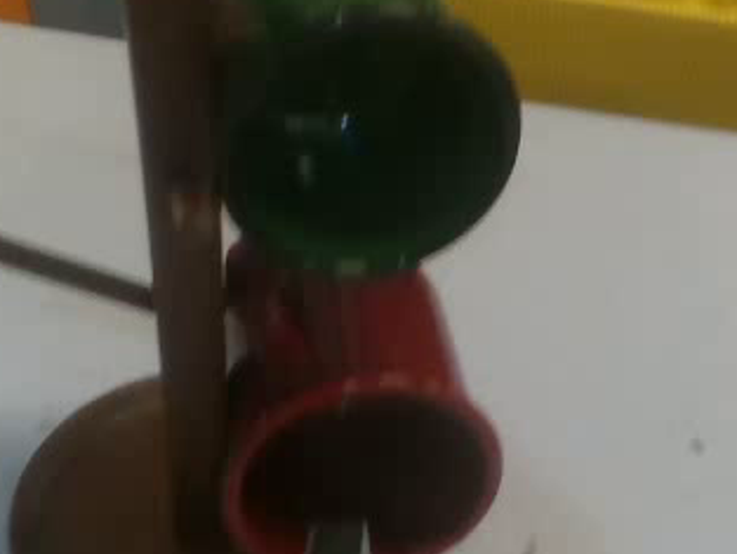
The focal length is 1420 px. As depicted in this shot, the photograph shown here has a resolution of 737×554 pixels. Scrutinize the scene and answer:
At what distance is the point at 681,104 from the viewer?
3.473ft

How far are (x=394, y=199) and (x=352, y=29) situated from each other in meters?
0.070

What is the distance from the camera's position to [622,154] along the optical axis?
745 mm

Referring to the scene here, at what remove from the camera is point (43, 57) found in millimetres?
784

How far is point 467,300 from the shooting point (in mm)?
664

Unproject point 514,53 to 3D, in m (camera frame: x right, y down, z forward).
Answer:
(0.109, -0.167, 1.058)

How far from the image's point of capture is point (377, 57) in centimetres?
44.1

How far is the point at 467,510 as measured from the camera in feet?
1.623

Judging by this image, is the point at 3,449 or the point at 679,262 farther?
the point at 679,262

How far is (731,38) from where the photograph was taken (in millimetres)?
1016

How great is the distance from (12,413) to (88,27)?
1.911 feet

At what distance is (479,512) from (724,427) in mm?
168

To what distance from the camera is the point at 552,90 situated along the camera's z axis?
1.071 m

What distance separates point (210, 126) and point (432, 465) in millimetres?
160

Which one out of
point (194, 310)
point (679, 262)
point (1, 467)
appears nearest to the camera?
point (194, 310)

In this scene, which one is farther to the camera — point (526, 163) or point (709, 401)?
point (526, 163)

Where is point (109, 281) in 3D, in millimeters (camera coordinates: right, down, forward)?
(-83, 2, 458)

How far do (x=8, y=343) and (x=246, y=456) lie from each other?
0.210 meters

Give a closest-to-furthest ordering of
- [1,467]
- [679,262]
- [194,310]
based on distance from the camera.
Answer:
[194,310], [1,467], [679,262]

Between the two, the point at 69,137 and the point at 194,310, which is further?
the point at 69,137

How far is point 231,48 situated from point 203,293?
88 mm

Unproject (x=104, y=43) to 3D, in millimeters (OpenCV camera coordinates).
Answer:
(-145, -129, 795)

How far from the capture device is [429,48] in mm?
394
